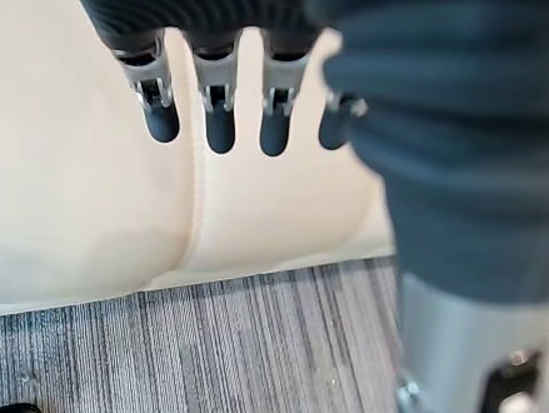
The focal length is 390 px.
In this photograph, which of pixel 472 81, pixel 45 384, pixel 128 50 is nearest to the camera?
pixel 472 81

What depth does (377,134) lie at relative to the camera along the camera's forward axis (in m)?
0.064

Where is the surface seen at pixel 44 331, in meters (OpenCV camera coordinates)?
(-0.314, 0.171, 0.540)

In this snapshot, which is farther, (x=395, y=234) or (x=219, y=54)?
(x=219, y=54)

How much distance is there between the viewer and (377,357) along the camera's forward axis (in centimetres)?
74.8

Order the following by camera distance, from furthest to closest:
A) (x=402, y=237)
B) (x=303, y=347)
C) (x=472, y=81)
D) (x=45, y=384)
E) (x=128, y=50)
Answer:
(x=303, y=347), (x=45, y=384), (x=128, y=50), (x=402, y=237), (x=472, y=81)

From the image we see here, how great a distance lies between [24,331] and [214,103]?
1.729ft

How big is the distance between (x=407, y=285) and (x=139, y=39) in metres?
0.085

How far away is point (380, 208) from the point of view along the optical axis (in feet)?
1.102

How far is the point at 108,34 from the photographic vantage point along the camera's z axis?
0.313 feet

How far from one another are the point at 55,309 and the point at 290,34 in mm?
581

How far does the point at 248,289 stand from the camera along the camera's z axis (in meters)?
0.664

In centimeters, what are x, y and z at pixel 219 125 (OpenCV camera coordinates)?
(-2.5, -3.6, 17.7)

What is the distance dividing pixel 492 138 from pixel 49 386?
632mm

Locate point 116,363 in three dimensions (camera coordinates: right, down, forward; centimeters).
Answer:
(-22.5, 22.5, 56.2)

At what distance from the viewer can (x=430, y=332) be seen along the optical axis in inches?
2.75

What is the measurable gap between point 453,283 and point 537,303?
13 millimetres

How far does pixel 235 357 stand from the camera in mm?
628

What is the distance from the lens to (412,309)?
0.072 metres

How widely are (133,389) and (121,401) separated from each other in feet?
0.063

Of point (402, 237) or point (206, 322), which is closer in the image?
point (402, 237)

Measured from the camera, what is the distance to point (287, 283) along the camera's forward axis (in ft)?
2.296

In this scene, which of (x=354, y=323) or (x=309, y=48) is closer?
(x=309, y=48)
